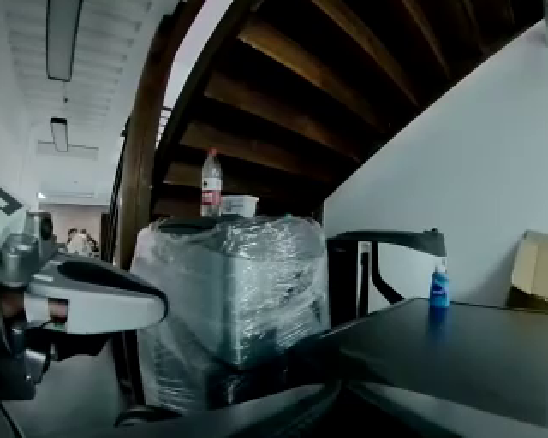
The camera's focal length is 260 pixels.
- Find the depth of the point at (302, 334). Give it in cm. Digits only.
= 77.4
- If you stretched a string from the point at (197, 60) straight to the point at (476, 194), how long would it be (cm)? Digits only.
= 160.3
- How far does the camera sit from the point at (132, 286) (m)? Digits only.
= 0.241
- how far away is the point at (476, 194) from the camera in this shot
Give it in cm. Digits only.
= 123.9
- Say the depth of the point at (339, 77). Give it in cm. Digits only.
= 131.3
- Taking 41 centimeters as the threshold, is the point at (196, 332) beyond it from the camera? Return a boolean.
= True
